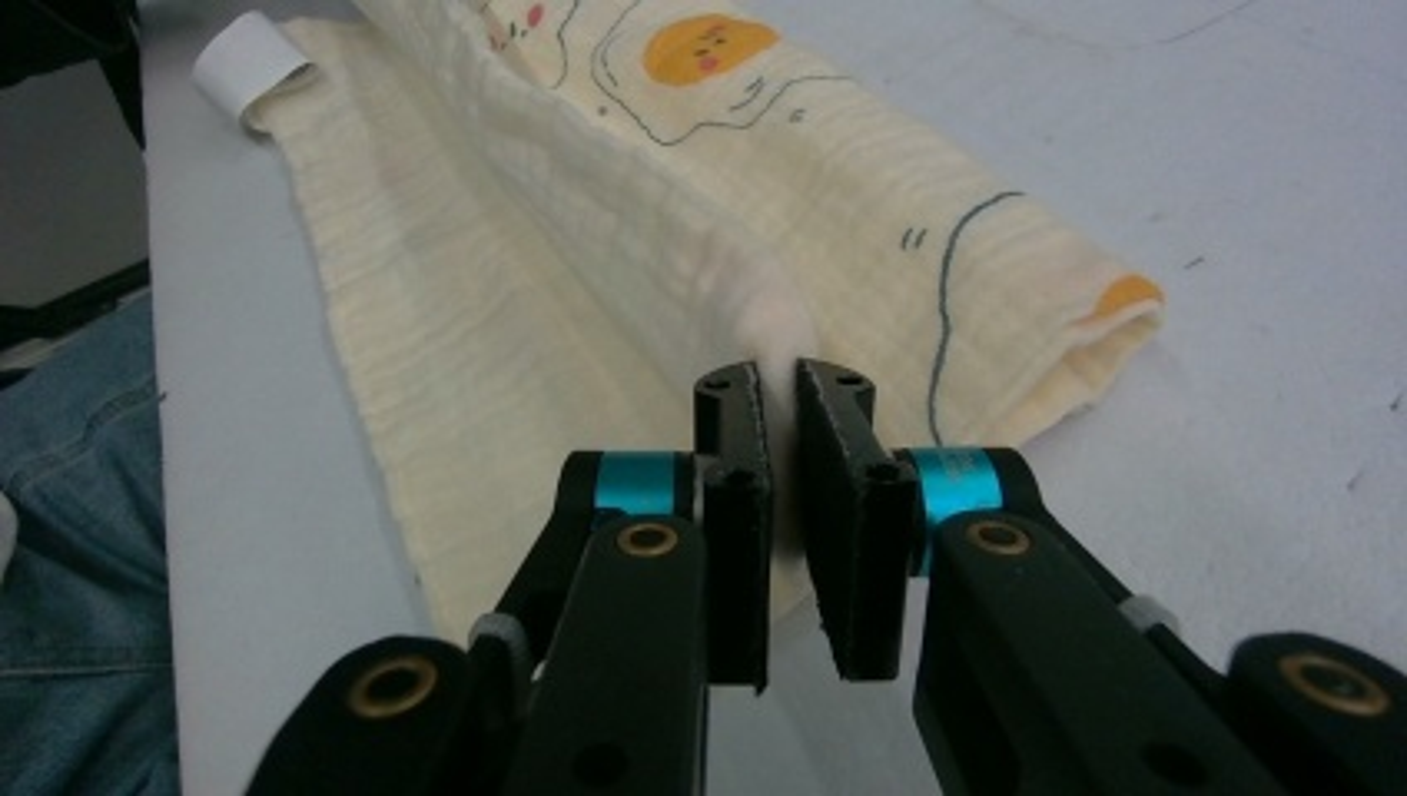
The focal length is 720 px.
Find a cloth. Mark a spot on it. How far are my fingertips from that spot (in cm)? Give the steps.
Where the fingertips would meet: pixel (759, 439), depth ≈ 11.2 cm
Cloth: pixel (622, 207), depth ≈ 16.7 cm
Forward = object depth − fingertip depth = 16.7 − 11.2 = 5.5 cm
Right of the fingertips ≈ -2.7 cm
Down from the fingertips ≈ -5.1 cm
Straight-line distance = √(forward² + right² + down²) = √(5.5² + (-2.7)² + (-5.1)²) = 8.0 cm
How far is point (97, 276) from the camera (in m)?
1.348
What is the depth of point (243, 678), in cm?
14.1
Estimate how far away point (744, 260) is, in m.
0.139
